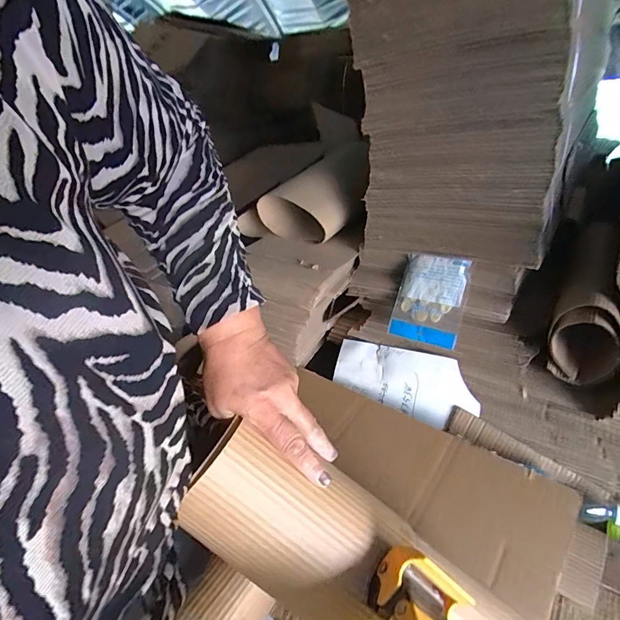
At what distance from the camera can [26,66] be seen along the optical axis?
0.165 m

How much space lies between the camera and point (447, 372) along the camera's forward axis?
774mm

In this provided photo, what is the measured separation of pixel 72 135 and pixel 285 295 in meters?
0.675

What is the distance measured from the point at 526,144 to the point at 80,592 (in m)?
0.734

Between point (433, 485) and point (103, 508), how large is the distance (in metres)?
0.594

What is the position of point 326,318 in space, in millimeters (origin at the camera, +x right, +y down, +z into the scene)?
(41, 22, 957)

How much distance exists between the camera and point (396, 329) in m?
0.799

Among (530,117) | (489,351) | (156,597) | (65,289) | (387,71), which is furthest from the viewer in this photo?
(489,351)

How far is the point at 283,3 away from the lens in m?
2.135

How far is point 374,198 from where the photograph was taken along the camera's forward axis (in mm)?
796

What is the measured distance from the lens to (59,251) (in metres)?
0.166

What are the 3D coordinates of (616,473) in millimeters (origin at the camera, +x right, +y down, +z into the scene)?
(496, 264, 611)

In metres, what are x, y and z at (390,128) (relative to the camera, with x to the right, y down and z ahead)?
(0.150, -0.333, 0.718)

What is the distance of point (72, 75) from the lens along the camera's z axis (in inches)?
7.20

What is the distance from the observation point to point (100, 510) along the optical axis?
0.173 meters

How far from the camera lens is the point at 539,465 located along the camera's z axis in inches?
25.47

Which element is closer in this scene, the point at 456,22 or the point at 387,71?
the point at 456,22

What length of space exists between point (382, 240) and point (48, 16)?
0.699 metres

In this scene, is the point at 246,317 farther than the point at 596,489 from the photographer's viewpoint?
No

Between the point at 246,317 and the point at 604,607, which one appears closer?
the point at 246,317

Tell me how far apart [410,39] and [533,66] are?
0.611 ft

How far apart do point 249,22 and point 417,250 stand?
214.3cm

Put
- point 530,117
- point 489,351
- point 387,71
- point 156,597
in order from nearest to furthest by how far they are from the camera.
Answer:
1. point 156,597
2. point 530,117
3. point 387,71
4. point 489,351
